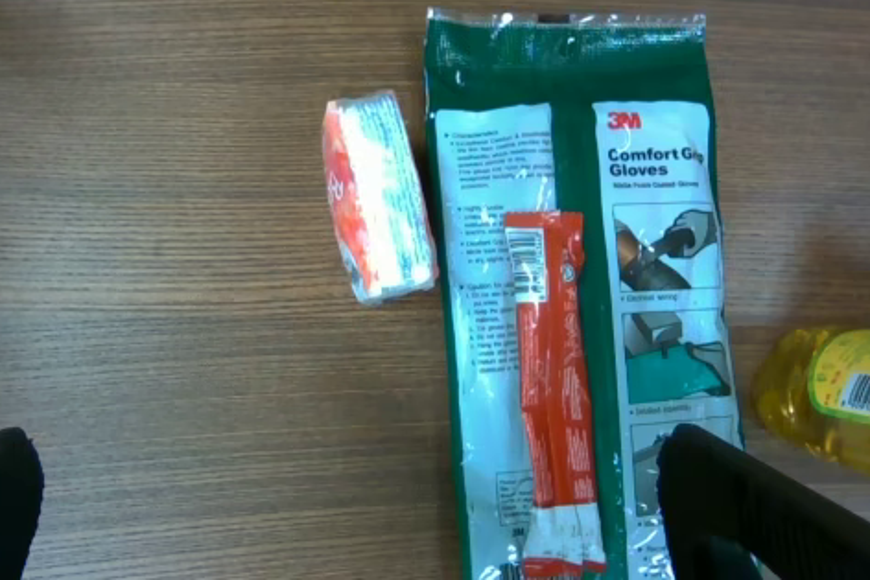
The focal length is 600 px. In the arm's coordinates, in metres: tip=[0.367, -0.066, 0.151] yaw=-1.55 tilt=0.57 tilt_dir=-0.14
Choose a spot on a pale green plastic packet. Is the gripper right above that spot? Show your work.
Pale green plastic packet: pixel (570, 120)
Going straight down, the gripper lands at: (312, 369)
Gap right in the picture ≈ 0.111 m
Gap up in the picture ≈ 0.109 m
Picture right, in the arm's axes = (cos(yaw), sin(yaw)) = (cos(-1.55), sin(-1.55)) = (0.021, -1.000)
Picture up, in the arm's axes = (-sin(yaw), cos(yaw)) = (1.000, 0.021)
Move = gap right × picture right + gap up × picture up = 0.111 × (0.021, -1.000) + 0.109 × (1.000, 0.021) = (0.111, -0.109) m
Goal = tip + move = (0.367, -0.066) + (0.111, -0.109) = (0.478, -0.175) m
Distance to move = √(0.111² + (-0.109)²) = 0.156 m
Lined up (within 0.02 m)? 0.156 ≥ 0.02, so no
